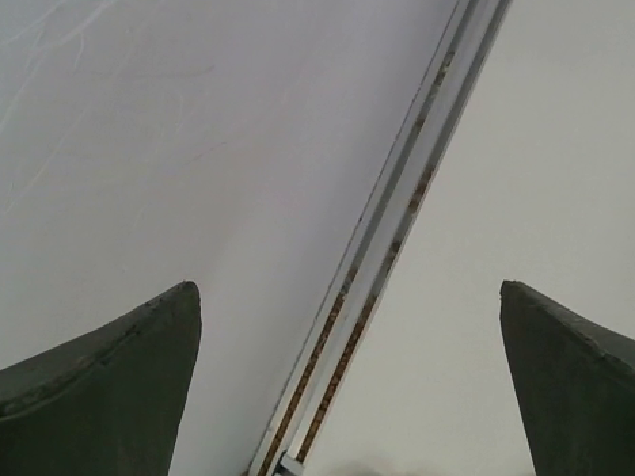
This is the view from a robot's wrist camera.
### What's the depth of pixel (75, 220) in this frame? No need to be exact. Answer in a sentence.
I'd say 266 millimetres.

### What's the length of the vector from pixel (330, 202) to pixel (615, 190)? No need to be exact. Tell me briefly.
Close to 222 millimetres.

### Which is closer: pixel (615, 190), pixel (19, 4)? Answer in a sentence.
Pixel (19, 4) is closer to the camera.

